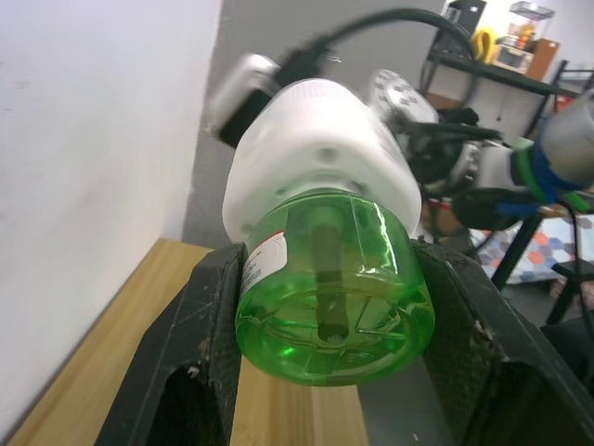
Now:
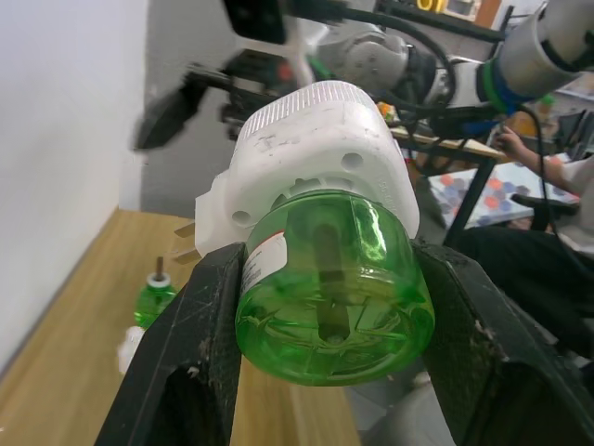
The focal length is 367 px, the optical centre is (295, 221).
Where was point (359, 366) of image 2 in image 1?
on the gripper
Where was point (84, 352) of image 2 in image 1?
[116, 384]
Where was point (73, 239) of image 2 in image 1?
[118, 267]
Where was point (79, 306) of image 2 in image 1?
[116, 334]
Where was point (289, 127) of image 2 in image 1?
moved
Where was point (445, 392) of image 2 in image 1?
on the gripper
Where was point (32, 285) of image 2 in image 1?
[77, 311]
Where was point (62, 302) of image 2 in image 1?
[101, 329]
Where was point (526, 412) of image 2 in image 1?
on the gripper
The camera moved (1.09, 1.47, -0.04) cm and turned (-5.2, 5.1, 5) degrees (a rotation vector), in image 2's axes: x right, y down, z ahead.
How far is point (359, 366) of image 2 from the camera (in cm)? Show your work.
In image 1: it moves with the camera, so can't triangulate
Depth ≈ 8.0 cm
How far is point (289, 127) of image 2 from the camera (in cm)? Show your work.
In image 1: it moved, so can't triangulate
Depth ≈ 10.0 cm
